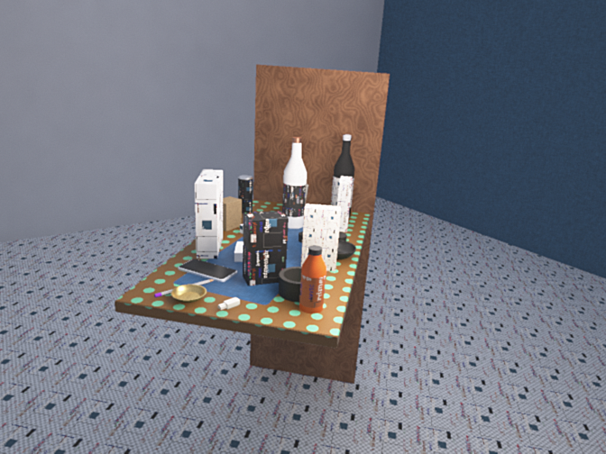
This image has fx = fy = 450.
Operator: For the phone located at 207,270 and the bottle located at 313,281, whose distance to the camera is larger?
Robot: phone
Operator: In three-dimensional space, how far apart are the bottle located at 313,281 and the phone located at 207,270, in m? Digits only.
Robot: 0.33
Operator: How much farther into the scene does the surface at 247,404 lie than the box located at 208,213, in m? Digits only.
Robot: 0.77
Operator: what depth is the surface at 199,253 at
Report lengths in m. Digits only.
Robot: 1.25
Operator: Depth order question: does the surface at 221,199 come after the surface at 103,354 going away from the camera? Write 1 for yes and 0 for no.
Robot: 0
Operator: is the surface at 324,89 nearer to camera compared to the surface at 285,201
Write 1 for yes and 0 for no.
Robot: 0
